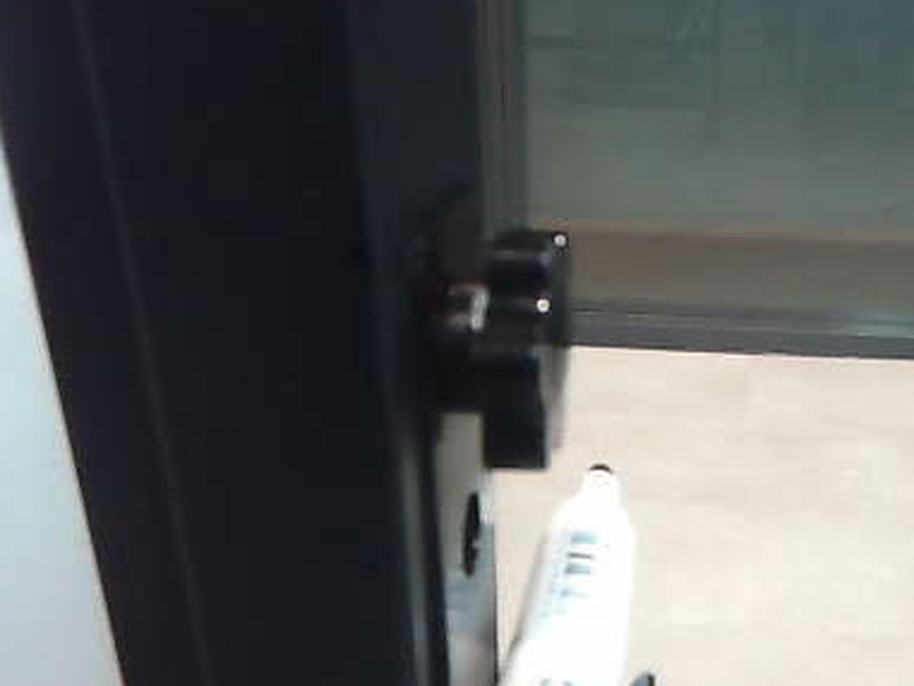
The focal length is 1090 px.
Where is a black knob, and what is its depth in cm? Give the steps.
Position in the image: (507, 320)
Edges: (504, 233), (504, 466)
Span in pixels = 466 - 233 = 233 px
Physical span ≈ 2.1 cm
Depth = focal length · physical span / span in pixels = 1090 · 2.1 / 233 = 9.8 cm
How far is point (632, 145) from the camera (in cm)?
204.9
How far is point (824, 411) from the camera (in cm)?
202.7
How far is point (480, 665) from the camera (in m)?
0.128
